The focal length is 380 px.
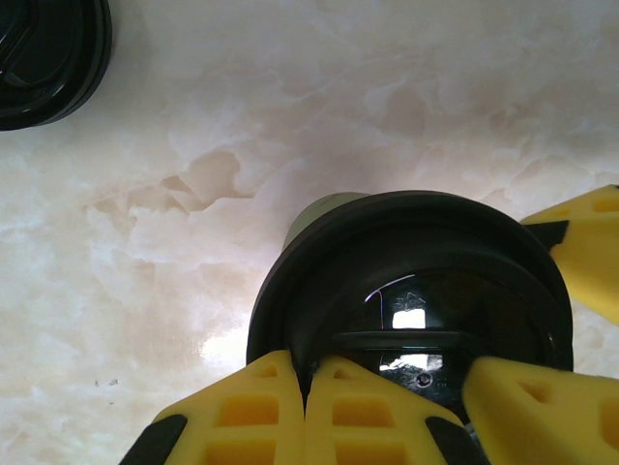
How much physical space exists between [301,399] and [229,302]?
145mm

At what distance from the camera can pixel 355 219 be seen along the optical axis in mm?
90

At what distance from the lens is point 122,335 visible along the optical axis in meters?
0.21

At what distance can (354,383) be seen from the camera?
7.6 cm

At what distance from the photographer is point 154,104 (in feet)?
0.60

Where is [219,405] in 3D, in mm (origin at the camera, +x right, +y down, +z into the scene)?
(-15, 31, 68)

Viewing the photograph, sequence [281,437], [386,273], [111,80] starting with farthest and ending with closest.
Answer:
[111,80]
[386,273]
[281,437]

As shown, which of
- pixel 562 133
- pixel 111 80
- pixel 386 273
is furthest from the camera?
pixel 562 133

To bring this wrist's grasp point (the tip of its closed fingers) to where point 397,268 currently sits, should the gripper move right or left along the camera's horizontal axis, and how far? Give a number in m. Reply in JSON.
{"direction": "right", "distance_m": 0.019}

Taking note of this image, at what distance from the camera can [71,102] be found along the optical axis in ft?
0.51

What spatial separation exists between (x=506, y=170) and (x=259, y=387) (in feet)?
0.61

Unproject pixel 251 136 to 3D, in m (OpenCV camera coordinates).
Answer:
(-0.025, -0.049, 0.189)

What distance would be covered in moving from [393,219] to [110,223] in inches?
6.25

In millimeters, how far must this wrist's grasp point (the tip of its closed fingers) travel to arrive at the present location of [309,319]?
18

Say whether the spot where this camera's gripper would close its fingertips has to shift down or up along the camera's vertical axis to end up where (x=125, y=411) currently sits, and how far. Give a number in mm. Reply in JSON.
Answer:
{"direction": "down", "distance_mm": 68}

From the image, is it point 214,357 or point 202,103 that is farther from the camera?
point 214,357

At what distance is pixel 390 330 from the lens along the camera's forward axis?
0.09 m

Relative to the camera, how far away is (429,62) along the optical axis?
18.6 cm

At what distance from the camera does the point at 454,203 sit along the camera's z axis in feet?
0.30

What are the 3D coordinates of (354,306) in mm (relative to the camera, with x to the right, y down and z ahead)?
(11, 15, 82)

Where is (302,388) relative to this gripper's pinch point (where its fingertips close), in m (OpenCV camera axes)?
(-0.001, -0.003, -0.016)

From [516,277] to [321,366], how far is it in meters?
0.05

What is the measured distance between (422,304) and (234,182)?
0.13 m

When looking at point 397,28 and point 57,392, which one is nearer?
point 397,28

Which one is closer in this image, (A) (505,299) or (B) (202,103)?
(A) (505,299)

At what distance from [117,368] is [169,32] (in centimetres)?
17.9

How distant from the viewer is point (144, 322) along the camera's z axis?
0.685 ft
